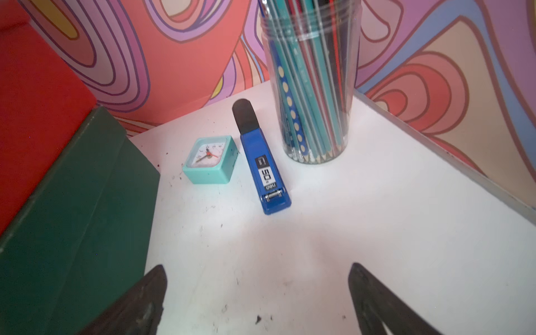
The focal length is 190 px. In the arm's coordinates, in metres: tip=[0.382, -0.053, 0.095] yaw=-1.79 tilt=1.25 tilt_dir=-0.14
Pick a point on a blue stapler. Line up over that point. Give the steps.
Blue stapler: at (262, 162)
Going straight down, the gripper lands at: (283, 309)
Gap right in the image ≈ -0.008 m
Gap up in the image ≈ 0.118 m
Image right, in the arm's axes = (cos(yaw), sin(yaw)) = (cos(-1.79), sin(-1.79)) = (-0.217, -0.976)
Image up, in the arm's axes = (-sin(yaw), cos(yaw)) = (0.976, -0.217)
Move = gap right * image right + gap up * image up = -0.008 * (-0.217, -0.976) + 0.118 * (0.976, -0.217) = (0.117, -0.018) m
New position = tip + move = (0.382, -0.053) + (0.117, -0.018) = (0.499, -0.071) m
Length of the move = sqrt(0.117^2 + (-0.018)^2) = 0.118 m
Lined up before the move (within 0.02 m)? 0.118 >= 0.02, so no
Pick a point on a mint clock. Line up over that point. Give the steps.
Mint clock: at (210, 161)
Going straight down, the gripper lands at: (283, 309)
Gap right in the image ≈ -0.081 m
Gap up in the image ≈ 0.148 m
Image right, in the arm's axes = (cos(yaw), sin(yaw)) = (cos(-1.79), sin(-1.79)) = (-0.217, -0.976)
Image up, in the arm's axes = (-sin(yaw), cos(yaw)) = (0.976, -0.217)
Move = gap right * image right + gap up * image up = -0.081 * (-0.217, -0.976) + 0.148 * (0.976, -0.217) = (0.162, 0.047) m
New position = tip + move = (0.382, -0.053) + (0.162, 0.047) = (0.544, -0.006) m
Length of the move = sqrt(0.162^2 + 0.047^2) = 0.169 m
Lined up before the move (within 0.02 m)? 0.169 >= 0.02, so no
